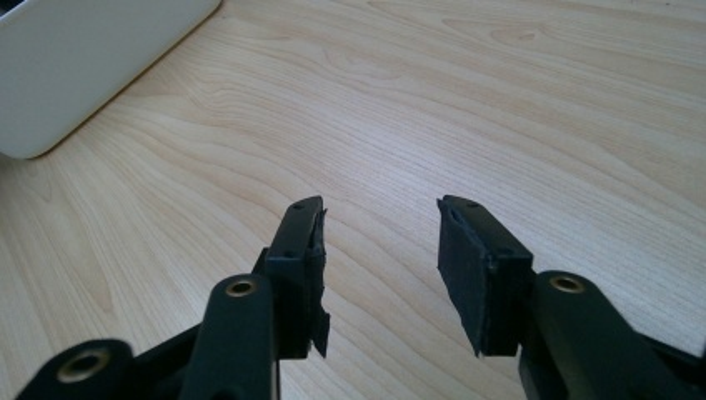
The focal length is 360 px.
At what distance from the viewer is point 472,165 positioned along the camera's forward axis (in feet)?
0.652

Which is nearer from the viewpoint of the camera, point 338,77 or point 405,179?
point 405,179

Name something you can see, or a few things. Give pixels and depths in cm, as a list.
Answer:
- pale wooden table (502, 109): 21.3 cm

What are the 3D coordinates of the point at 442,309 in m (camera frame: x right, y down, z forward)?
(0.041, 0.050, 0.164)

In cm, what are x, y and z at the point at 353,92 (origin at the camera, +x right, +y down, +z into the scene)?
(0.1, -7.5, 25.4)

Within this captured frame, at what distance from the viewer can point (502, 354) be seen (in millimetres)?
76

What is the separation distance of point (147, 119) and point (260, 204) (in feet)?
0.538

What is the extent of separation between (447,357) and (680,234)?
0.114 m

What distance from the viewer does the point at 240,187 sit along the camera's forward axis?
0.781ft

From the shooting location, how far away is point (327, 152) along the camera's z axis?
23.3 cm

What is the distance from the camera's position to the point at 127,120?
319mm

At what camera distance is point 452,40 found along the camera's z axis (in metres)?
0.254

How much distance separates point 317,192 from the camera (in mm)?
218

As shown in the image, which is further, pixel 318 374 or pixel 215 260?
pixel 215 260

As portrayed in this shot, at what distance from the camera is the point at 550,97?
8.19 inches

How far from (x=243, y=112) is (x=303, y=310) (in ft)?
0.766

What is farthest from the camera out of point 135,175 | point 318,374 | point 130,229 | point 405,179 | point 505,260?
point 135,175

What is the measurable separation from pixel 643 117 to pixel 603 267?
0.089 metres
